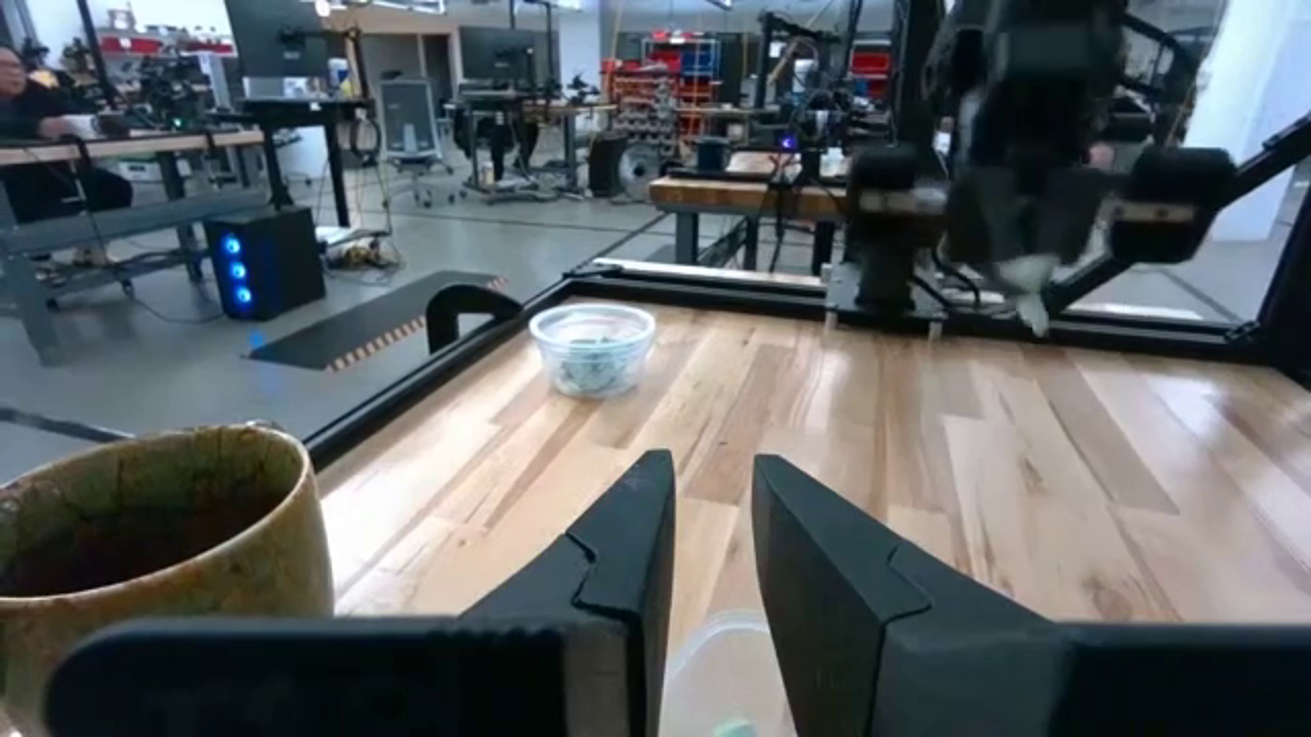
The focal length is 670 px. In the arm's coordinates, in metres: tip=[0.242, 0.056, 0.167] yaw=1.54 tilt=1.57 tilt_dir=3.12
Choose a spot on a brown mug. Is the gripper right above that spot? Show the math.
Brown mug: pixel (166, 525)
Going straight down, the gripper lands: below the picture
Gap right in the picture ≈ -0.202 m
Gap up in the picture ≈ 0.120 m
Picture right, in the arm's axes = (cos(yaw), sin(yaw)) = (cos(1.54), sin(1.54)) = (0.031, 1.000)
Picture up, in the arm's axes = (-sin(yaw), cos(yaw)) = (-1.000, 0.031)
Move = gap right * picture right + gap up * picture up = -0.202 * (0.031, 1.000) + 0.120 * (-1.000, 0.031) = (-0.126, -0.198) m
New position = tip + move = (0.242, 0.056) + (-0.126, -0.198) = (0.116, -0.142) m
Distance to move = sqrt((-0.126)^2 + (-0.198)^2) = 0.235 m
Lined up (within 0.02 m)? 0.235 >= 0.02, so no
